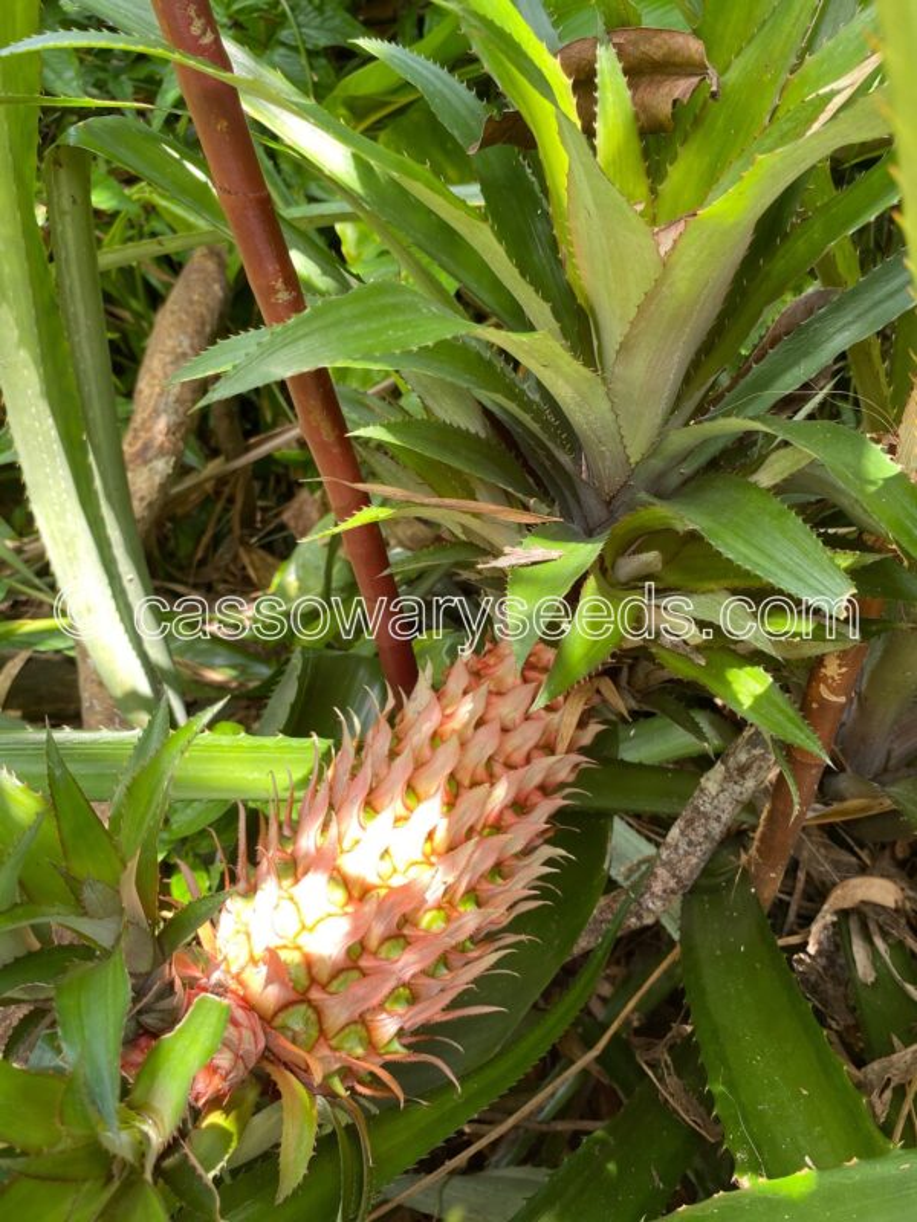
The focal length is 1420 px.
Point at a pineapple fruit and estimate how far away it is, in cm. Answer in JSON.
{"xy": [393, 880], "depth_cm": 47.1}
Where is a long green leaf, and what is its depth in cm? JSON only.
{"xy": [97, 376], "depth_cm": 57.9}
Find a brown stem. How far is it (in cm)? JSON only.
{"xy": [804, 766], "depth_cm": 51.2}
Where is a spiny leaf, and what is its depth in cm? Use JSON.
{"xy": [764, 1039], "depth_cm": 50.6}
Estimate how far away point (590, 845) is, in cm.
55.4
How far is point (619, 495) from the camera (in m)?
0.50
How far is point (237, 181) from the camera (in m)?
0.47
